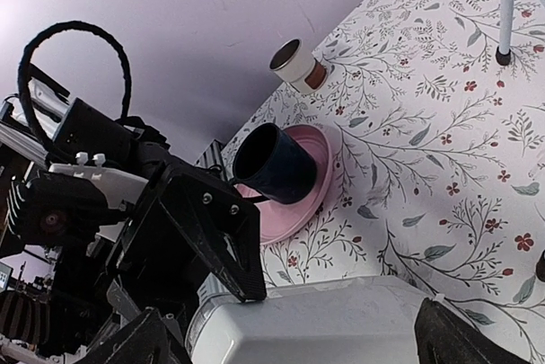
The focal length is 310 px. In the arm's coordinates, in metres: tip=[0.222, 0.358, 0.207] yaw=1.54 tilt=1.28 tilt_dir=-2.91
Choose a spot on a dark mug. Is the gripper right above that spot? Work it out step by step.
Dark mug: pixel (274, 166)
Where the gripper would land: (387, 342)
Offset right in the picture ≈ -0.124 m
Offset up in the picture ≈ 0.228 m
Picture right, in the arm's axes = (cos(yaw), sin(yaw)) = (cos(1.54), sin(1.54)) = (0.031, 1.000)
Picture up, in the arm's axes = (-sin(yaw), cos(yaw)) = (-1.000, 0.031)
Move = offset right · picture right + offset up · picture up = -0.124 · (0.031, 1.000) + 0.228 · (-1.000, 0.031) = (-0.232, -0.117) m
New position = tip + move = (0.222, 0.358) + (-0.232, -0.117) = (-0.010, 0.241) m
Distance to move = √((-0.232)² + (-0.117)²) = 0.260 m
Lined up (within 0.02 m)? 0.260 ≥ 0.02, so no
